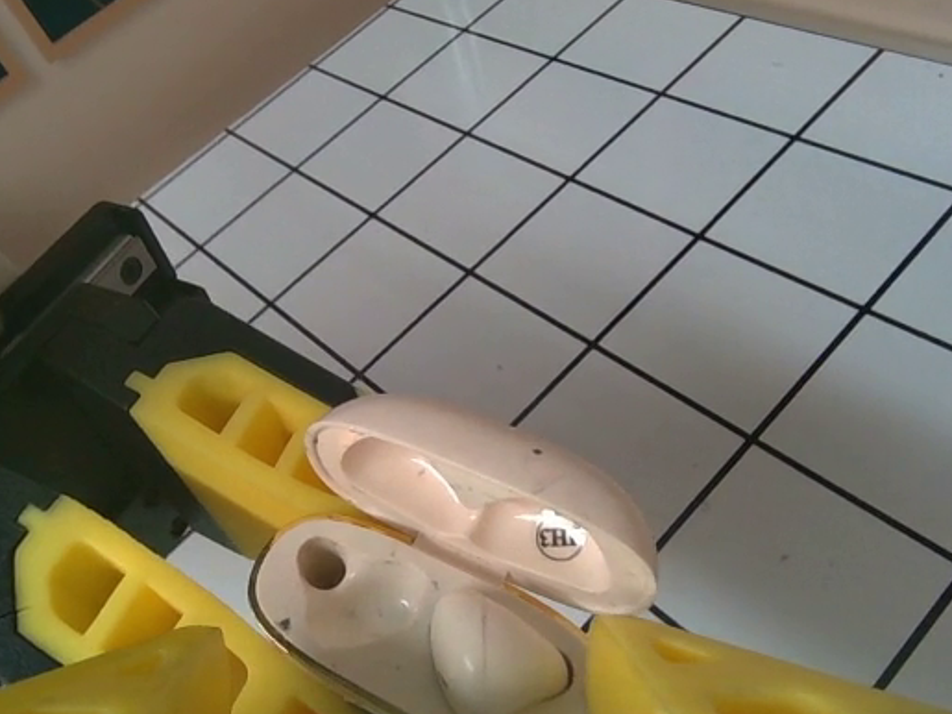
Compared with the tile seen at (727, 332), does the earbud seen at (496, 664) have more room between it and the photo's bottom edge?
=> no
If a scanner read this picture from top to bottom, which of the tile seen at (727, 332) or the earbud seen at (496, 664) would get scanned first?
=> the tile
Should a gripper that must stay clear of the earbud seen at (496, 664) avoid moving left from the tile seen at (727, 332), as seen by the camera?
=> yes
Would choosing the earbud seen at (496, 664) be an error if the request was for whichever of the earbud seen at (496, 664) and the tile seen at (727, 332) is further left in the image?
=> no
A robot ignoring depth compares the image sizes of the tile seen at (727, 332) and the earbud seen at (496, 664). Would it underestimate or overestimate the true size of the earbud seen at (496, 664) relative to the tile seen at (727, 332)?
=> overestimate
